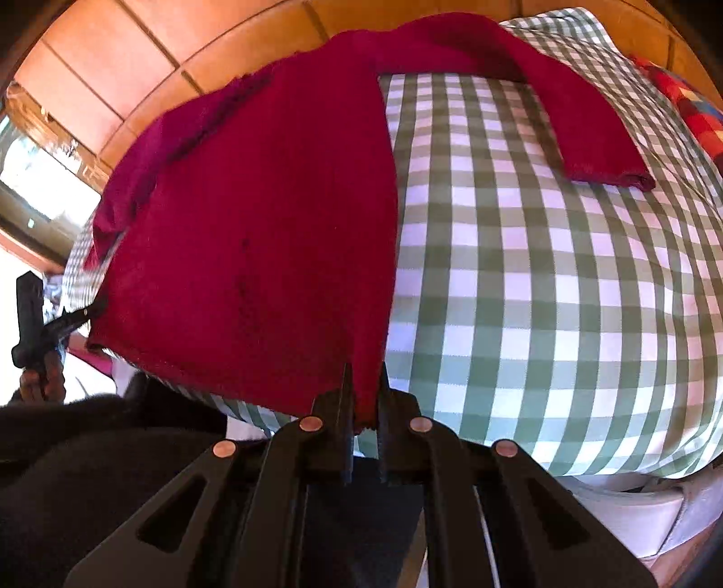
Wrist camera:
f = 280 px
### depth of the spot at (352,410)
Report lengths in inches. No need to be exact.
3

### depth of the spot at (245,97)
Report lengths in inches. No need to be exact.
10

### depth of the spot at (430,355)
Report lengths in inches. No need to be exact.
5

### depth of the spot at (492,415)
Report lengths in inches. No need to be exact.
4

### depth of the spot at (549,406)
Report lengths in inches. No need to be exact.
4

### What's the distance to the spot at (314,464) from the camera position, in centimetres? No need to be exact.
6

